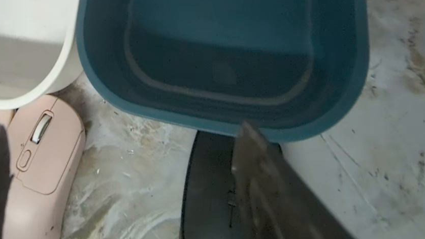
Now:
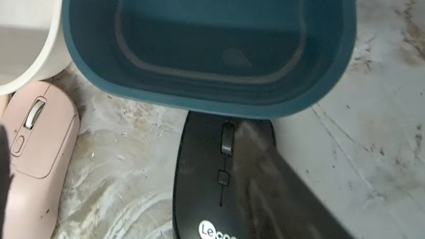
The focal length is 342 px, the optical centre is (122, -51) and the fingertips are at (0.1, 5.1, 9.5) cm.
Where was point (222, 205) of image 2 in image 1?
[231, 227]
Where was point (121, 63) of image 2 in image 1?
[130, 79]
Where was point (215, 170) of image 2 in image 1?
[224, 191]
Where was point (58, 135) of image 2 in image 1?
[65, 150]
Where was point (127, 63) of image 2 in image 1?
[135, 80]
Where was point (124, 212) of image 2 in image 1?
[129, 231]
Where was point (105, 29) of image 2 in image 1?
[114, 45]
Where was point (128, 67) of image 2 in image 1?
[137, 84]
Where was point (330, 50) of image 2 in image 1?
[341, 74]
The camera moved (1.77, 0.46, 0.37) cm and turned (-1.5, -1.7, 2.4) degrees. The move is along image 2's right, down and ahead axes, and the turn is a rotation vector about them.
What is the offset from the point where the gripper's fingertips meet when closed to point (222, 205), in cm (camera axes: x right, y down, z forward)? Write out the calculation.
In image 1: (231, 227)
Lens distortion: small
Without the rotation = (231, 227) rotated by (1.5, 1.7, -2.4) degrees = (251, 210)
Shift in x = 251 − 222 = 29 px
Pixels from centre = 251 − 122 = 129 px
Depth = (focal length × move right − pixels from centre × move ahead) / shift = (342 × 1.77 − 129 × 0.37) / 29 = (605.34 − 47.73) / 29 = 557.61 / 29 = 19.2 cm
Right of the camera ≈ 5.6 cm
Down from the camera ≈ 13.4 cm
From the fingertips = (right, down, depth) − fingertips = (5.6, 13.4, 19.2) − (0.1, 5.1, 9.5) = (5.5, 8.3, 9.7) cm
Between the fingers? no
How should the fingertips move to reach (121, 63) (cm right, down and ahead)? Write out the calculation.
In image 1: (130, 79)
Lens distortion: small
Without the rotation = (130, 79) rotated by (1.5, 1.7, -2.4) degrees = (145, 68)
Shift in x = 145 − 121 = 24 px
Pixels from centre = 145 − 122 = 23 px
Depth = (focal length × move right − pixels from centre × move ahead) / shift = (342 × 1.77 − 23 × 0.37) / 24 = (605.34 − 8.51) / 24 = 596.83 / 24 = 24.9 cm
Right of the camera ≈ -0.1 cm
Down from the camera ≈ 7.7 cm
From the fingertips = (right, down, depth) − fingertips = (-0.1, 7.7, 24.9) − (0.1, 5.1, 9.5) = (-0.2, 2.6, 15.4) cm
Between the fingers? no
